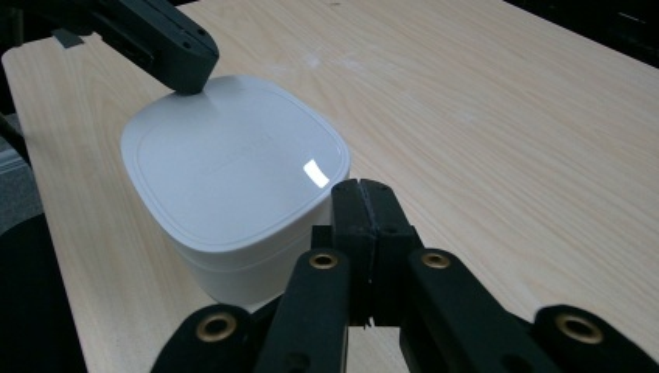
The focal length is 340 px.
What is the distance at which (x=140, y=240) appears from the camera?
9.05 inches

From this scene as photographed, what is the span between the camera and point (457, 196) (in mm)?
262

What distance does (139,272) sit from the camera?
0.707 ft

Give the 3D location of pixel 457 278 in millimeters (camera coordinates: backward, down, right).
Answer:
(-67, 18, 26)

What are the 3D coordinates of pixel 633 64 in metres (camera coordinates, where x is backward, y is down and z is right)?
(-0.391, -0.142, 0.354)

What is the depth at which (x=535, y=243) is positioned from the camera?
0.239 meters

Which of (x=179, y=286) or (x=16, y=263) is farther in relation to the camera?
(x=16, y=263)

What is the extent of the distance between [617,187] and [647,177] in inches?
1.29

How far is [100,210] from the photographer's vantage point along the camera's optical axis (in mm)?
243

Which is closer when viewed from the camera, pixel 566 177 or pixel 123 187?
pixel 123 187

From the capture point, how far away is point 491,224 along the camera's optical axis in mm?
247

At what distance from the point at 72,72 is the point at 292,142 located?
0.345 metres

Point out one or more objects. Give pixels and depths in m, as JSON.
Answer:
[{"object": "container", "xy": [235, 173], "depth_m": 0.119}]

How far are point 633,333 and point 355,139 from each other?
0.227 meters

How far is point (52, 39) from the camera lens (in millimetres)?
380

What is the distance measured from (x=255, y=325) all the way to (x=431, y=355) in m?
0.034

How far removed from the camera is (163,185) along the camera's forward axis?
0.114 m

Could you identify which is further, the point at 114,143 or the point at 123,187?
the point at 114,143
